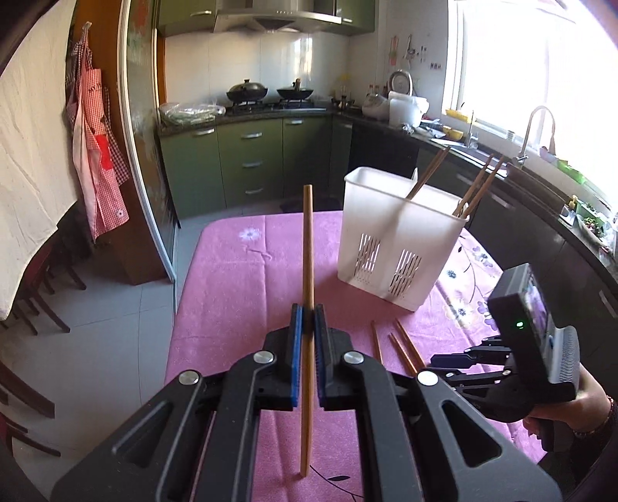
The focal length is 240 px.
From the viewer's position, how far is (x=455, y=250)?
42.2cm

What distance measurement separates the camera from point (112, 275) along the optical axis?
1.271 m

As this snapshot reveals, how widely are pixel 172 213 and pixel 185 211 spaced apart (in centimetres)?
10.6

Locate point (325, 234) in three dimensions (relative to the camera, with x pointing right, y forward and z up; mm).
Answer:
(35, 444, 35)

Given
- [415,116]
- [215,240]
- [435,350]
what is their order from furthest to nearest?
1. [415,116]
2. [215,240]
3. [435,350]

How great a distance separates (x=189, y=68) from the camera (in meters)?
1.344

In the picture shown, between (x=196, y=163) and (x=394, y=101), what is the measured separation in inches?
53.73

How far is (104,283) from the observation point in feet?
3.958

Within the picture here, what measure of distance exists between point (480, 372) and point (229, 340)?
332 mm

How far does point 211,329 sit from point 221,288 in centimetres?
7.2

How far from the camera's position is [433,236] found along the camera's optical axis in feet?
0.749

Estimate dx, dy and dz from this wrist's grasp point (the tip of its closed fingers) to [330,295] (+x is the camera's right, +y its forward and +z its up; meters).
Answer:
(0.034, 0.200, -0.025)

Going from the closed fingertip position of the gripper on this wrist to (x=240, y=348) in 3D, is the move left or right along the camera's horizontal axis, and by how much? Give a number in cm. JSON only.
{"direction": "left", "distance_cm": 7.8}

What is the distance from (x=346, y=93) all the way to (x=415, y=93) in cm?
74.6

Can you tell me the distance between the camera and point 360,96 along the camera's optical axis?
5.959 feet

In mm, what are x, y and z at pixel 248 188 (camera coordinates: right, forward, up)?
(-446, 1760, 503)

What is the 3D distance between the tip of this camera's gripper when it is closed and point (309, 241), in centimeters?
4.5

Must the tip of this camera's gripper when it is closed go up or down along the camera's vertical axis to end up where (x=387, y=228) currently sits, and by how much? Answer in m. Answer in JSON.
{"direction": "up", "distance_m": 0.063}

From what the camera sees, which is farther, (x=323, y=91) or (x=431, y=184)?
(x=323, y=91)

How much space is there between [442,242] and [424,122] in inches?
54.35

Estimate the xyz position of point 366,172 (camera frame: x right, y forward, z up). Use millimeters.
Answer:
(77, 284, 103)

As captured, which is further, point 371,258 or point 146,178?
point 146,178

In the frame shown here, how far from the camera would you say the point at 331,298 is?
1.076 ft

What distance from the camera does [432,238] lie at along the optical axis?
230 mm

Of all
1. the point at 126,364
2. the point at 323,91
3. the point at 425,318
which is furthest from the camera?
the point at 323,91

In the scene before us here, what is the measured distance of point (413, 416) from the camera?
0.059 metres
